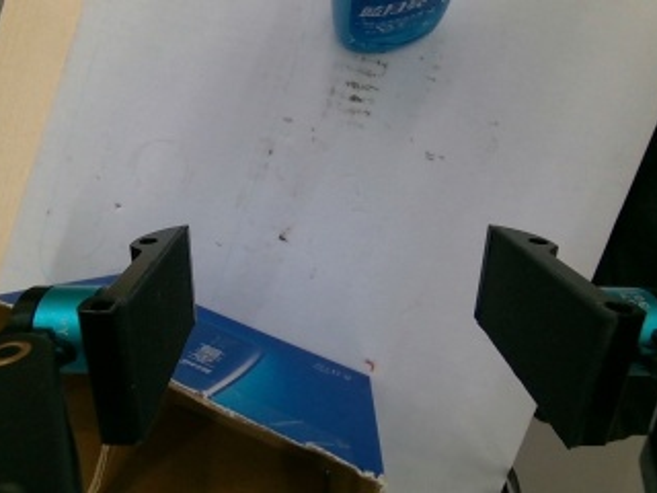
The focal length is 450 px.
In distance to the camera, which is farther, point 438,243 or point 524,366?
point 438,243

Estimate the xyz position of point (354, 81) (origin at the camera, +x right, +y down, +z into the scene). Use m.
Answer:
(0.021, -0.142, 0.385)

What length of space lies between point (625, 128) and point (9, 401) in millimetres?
450

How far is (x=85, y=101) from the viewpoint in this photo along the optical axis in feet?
1.286

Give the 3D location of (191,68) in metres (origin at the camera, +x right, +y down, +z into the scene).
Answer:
(-0.122, -0.158, 0.388)

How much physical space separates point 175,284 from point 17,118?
17.05 inches

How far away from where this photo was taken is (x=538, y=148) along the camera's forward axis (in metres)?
0.385

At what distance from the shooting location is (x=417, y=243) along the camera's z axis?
390mm

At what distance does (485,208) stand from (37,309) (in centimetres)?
36.4

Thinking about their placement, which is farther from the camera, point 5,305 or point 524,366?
point 5,305

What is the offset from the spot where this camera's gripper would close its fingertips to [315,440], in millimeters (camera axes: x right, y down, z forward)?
(-9, 100, 132)

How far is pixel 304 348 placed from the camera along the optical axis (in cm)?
39.7

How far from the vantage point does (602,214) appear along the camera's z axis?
15.19 inches

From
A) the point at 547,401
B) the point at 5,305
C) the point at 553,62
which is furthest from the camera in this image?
the point at 553,62

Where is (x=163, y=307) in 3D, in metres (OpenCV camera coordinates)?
(-0.034, 0.013, 0.090)

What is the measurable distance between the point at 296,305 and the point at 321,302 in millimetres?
22

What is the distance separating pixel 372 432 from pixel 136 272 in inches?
9.48

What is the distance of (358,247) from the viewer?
392mm

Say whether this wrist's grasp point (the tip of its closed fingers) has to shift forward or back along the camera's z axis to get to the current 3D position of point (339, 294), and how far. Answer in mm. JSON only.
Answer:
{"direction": "forward", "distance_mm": 280}

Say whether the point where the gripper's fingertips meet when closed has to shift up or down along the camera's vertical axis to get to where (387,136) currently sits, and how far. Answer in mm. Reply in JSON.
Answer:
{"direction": "up", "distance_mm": 102}

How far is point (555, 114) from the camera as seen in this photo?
1.256 feet

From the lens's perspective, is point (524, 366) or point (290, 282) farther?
point (290, 282)

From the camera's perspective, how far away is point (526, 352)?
0.097 meters

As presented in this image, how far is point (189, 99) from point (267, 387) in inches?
10.17

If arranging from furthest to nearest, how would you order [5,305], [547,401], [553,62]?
[553,62] > [5,305] > [547,401]

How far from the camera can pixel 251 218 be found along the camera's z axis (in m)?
0.393

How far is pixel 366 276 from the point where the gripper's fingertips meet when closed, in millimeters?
281
